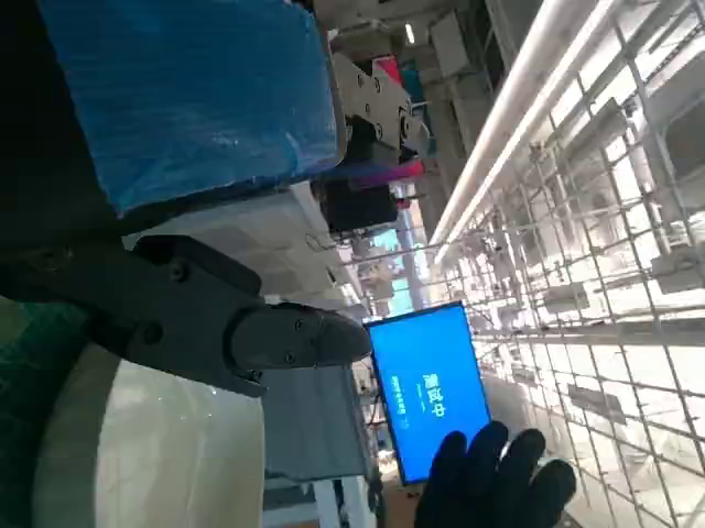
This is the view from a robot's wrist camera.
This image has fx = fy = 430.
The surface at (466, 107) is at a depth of 5.12 m.
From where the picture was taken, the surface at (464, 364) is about 1.46 m away.
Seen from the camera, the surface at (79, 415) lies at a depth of 0.22 m.
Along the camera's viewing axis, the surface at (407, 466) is 1.43 m out.
